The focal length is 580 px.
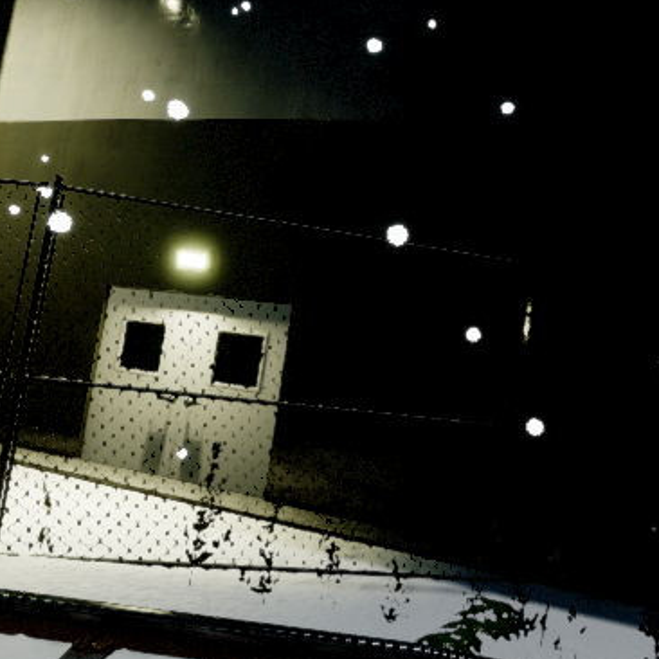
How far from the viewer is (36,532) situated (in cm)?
594

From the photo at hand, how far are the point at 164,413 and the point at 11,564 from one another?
3.62m

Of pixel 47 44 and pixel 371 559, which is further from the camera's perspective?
pixel 47 44

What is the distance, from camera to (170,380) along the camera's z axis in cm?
833

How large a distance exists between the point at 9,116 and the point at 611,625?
1095cm

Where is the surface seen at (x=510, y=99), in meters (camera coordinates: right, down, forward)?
(2.21, -2.79, 6.61)

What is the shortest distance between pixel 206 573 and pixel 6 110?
866 cm

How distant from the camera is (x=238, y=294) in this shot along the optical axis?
7909 mm

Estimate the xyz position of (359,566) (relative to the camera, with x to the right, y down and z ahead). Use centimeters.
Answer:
(33, 227, 572)

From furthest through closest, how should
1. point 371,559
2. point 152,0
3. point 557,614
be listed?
point 152,0
point 371,559
point 557,614

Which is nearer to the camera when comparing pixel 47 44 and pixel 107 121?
pixel 107 121

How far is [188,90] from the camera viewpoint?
8567 millimetres

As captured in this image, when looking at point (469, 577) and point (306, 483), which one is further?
point (306, 483)

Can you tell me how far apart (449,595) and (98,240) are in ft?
22.7

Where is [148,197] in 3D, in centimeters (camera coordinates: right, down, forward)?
(-255, -195, 867)

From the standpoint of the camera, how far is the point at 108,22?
9.31m

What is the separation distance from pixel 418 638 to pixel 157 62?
847cm

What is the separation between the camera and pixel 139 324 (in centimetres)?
865

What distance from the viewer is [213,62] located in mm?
8439

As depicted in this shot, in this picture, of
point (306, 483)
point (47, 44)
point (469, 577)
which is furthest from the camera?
point (47, 44)

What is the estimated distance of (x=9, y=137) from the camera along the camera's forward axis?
9.91m

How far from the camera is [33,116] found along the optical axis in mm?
9757

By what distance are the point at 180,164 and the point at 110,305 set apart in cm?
228
